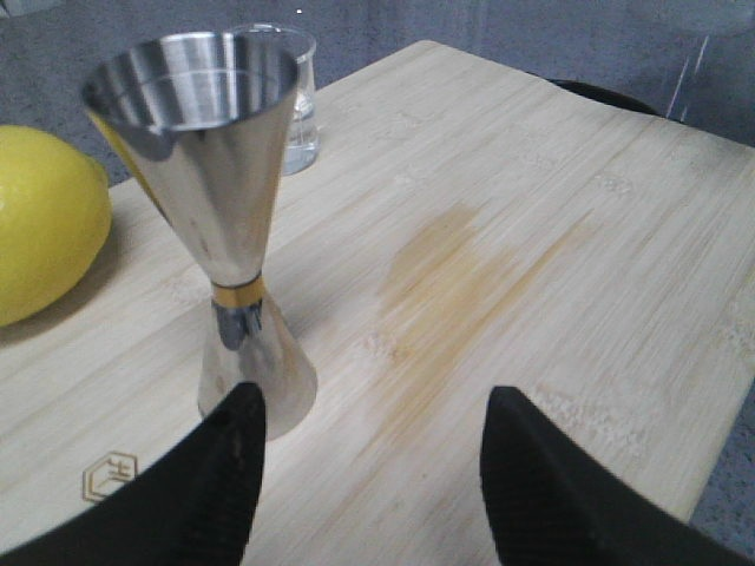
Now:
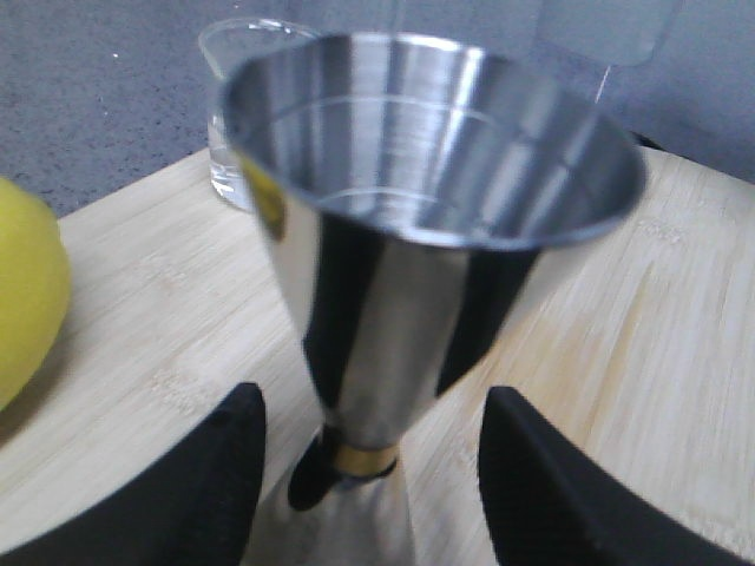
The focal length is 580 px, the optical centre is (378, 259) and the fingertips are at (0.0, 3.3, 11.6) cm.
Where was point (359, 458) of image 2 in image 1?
[225, 294]
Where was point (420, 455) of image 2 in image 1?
[338, 337]
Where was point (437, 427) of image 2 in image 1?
[357, 320]
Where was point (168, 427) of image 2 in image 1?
[170, 311]
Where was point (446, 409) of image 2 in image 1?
[368, 310]
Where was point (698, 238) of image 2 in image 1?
[649, 189]
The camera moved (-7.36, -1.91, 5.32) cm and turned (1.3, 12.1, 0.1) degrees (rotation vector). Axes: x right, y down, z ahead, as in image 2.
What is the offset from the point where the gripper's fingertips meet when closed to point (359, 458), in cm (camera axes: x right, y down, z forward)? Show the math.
Same point in image 1: (225, 294)
Lens distortion: small
With the camera's turn undone = (225, 294) rotated by (-1.3, -12.1, -0.1) degrees = (84, 311)
Parallax in x = 84 - 359 = -275 px
Pixels from centre = 84 - 378 = -294 px
Depth = (focal length × move right - pixels from centre × move ahead) / parallax = (580 × (-7.36) - (-294) × 5.32) / (-275) = (-4268.8 - (-1564.08)) / (-275) = -2704.72 / (-275) = 9.8 cm
Right of the camera = (x - centre x) × depth / focal length = (359 - 378) × 9.8 / 580 = -0.3 cm
Down from the camera = (y - centre y) × depth / focal length = (458 - 259) × 9.8 / 580 = 3.4 cm
From the fingertips = (right, down, depth) - fingertips = (-0.3, 3.4, 9.8) - (0.0, 3.3, 11.6) = (-0.3, 0.1, -1.8) cm
Would the fingertips close on that exact spot? yes
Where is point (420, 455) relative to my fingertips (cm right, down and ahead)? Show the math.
Same point in image 1: (338, 337)
Lens distortion: small
With the camera's turn undone = (338, 337) rotated by (-1.3, -12.1, -0.1) degrees = (211, 354)
Parallax in x = 211 - 420 = -209 px
Pixels from centre = 211 - 378 = -167 px
Depth = (focal length × move right - pixels from centre × move ahead) / parallax = (580 × (-7.36) - (-167) × 5.32) / (-209) = (-4268.8 - (-888.44)) / (-209) = -3380.36 / (-209) = 16.2 cm
Right of the camera = (x - centre x) × depth / focal length = (420 - 378) × 16.2 / 580 = 1.2 cm
Down from the camera = (y - centre y) × depth / focal length = (455 - 259) × 16.2 / 580 = 5.5 cm
From the fingertips = (right, down, depth) - fingertips = (1.2, 5.5, 16.2) - (0.0, 3.3, 11.6) = (1.2, 2.2, 4.6) cm
Would the fingertips close on that exact spot? no
